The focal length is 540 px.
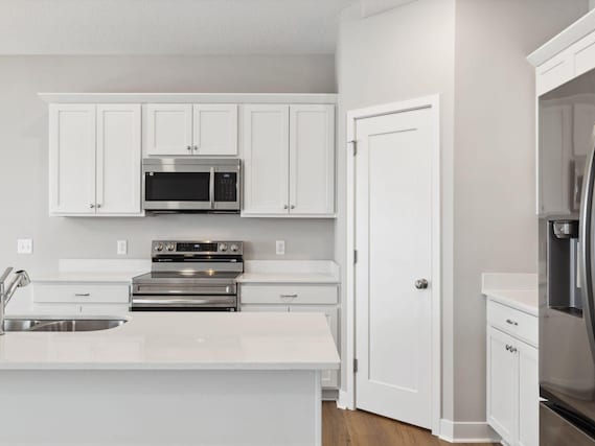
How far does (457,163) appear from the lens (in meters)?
3.18

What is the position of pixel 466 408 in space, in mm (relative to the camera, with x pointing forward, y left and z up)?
(3159, -992, -1090)

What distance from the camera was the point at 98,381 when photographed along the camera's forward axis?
5.49ft

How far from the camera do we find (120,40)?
4207 mm

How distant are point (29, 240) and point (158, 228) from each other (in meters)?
1.11

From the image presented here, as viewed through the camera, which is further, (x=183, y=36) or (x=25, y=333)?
(x=183, y=36)

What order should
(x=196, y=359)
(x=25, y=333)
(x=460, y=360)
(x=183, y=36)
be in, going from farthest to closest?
1. (x=183, y=36)
2. (x=460, y=360)
3. (x=25, y=333)
4. (x=196, y=359)

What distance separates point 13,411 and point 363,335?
2.39m

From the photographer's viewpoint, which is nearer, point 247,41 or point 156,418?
point 156,418

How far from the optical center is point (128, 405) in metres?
1.68

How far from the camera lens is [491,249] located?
317cm

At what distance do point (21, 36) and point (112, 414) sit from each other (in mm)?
3531

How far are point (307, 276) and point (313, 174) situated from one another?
2.58 feet

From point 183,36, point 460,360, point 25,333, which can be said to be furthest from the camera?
point 183,36

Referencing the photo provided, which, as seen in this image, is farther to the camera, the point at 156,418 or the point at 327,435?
the point at 327,435

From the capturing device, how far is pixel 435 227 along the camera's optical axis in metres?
3.26

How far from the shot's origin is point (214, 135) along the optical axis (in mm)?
4163

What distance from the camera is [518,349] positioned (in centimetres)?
268

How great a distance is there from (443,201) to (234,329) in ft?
5.58

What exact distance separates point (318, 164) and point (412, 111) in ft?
3.26

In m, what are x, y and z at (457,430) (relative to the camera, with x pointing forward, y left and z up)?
(3.15, -0.93, -1.21)

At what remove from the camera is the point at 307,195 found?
4173mm

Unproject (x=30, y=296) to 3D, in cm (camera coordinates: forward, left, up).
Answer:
(448, 223, -61)
